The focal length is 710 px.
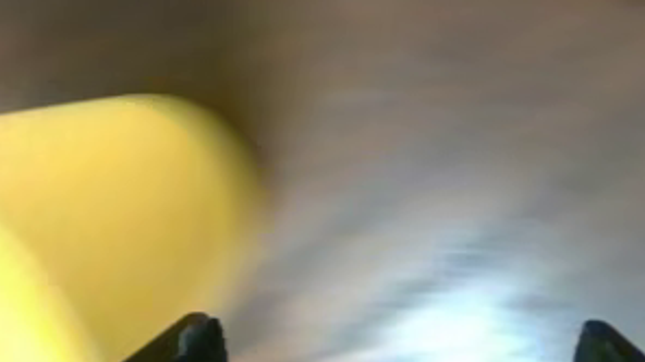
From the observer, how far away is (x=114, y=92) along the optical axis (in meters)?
0.18

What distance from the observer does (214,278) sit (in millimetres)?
164

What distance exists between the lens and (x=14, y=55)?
189mm

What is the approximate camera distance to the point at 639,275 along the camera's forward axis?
0.509 ft

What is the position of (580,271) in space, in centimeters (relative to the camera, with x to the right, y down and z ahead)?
(5.9, 2.1, 15.9)

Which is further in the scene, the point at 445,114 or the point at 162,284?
the point at 445,114

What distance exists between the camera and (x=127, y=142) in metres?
0.15

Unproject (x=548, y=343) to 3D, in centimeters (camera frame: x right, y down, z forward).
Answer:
(5.4, 3.9, 16.8)

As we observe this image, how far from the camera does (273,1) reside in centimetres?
16.1

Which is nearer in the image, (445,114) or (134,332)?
(134,332)

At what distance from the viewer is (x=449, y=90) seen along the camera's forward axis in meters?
0.15

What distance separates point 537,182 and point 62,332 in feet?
0.33

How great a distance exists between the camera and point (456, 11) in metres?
0.15

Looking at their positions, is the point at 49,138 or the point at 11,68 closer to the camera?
the point at 49,138

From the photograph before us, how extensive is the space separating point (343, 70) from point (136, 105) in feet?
0.16

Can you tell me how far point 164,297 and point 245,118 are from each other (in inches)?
2.08

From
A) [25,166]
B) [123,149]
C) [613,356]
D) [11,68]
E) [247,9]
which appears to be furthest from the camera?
[11,68]

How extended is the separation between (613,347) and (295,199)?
105 millimetres

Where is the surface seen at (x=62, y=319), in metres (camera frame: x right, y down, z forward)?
(-0.038, 0.020, 0.109)

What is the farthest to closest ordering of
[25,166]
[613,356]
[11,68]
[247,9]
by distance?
[11,68]
[247,9]
[25,166]
[613,356]

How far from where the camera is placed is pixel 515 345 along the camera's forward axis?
171 millimetres

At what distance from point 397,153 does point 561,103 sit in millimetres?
39

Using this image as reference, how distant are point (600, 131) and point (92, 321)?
4.15 inches
